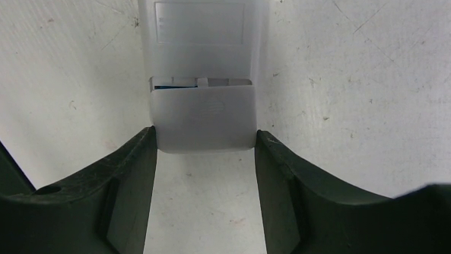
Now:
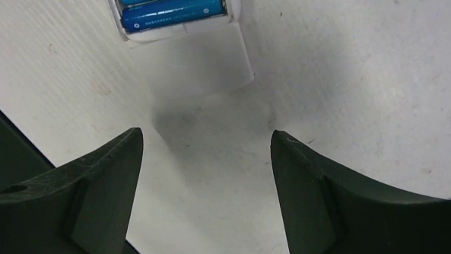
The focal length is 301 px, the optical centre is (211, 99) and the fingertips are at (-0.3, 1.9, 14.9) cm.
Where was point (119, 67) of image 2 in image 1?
[131, 132]
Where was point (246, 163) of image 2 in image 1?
[214, 218]
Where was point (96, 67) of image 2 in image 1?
[110, 127]
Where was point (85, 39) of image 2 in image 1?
[107, 105]
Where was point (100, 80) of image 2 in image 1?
[109, 138]
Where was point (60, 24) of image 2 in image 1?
[87, 88]
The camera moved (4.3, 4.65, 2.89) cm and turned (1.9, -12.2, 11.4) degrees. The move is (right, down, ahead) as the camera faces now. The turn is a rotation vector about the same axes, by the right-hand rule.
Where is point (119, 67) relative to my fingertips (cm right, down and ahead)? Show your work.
Same point in image 1: (131, 132)
Lens distortion: small
Without the rotation = (131, 132) rotated by (-1.9, 12.2, -11.4) degrees = (205, 150)
Disparity in x = 205 - 119 = 86 px
Pixels from centre = 205 - 211 = -6 px
Depth = (focal length * move right - pixels from centre * move ahead) / disparity = (301 * 4.3 - (-6) * 2.89) / 86 = (1294.3 - (-17.34)) / 86 = 1311.64 / 86 = 15.3 cm
Right of the camera = (x - centre x) * depth / focal length = (119 - 211) * 15.3 / 301 = -4.7 cm
Down from the camera = (y - centre y) * depth / focal length = (67 - 99) * 15.3 / 301 = -1.6 cm
From the fingertips = (right, down, depth) - fingertips = (-4.7, -1.6, 15.3) - (-0.3, 1.9, 14.9) = (-4.4, -3.5, 0.4) cm
Is that point where the fingertips would close? no
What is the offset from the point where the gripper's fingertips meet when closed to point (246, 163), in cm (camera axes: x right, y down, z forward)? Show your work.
Same point in image 1: (214, 218)
Lens distortion: small
Without the rotation = (214, 218) rotated by (-1.9, 12.2, -11.4) degrees = (305, 224)
Disparity in y = 224 - 163 = 61 px
Pixels from centre = 224 - 99 = 125 px
Depth = (focal length * move down - pixels from centre * move ahead) / disparity = (301 * 4.65 - 125 * 2.89) / 61 = (1399.65 - 361.25) / 61 = 1038.4 / 61 = 17.0 cm
Right of the camera = (x - centre x) * depth / focal length = (246 - 211) * 17.0 / 301 = 2.0 cm
Down from the camera = (y - centre y) * depth / focal length = (163 - 99) * 17.0 / 301 = 3.6 cm
From the fingertips = (right, down, depth) - fingertips = (2.0, 3.6, 17.0) - (-0.3, 1.9, 14.9) = (2.3, 1.7, 2.1) cm
Is that point where the fingertips would close? no
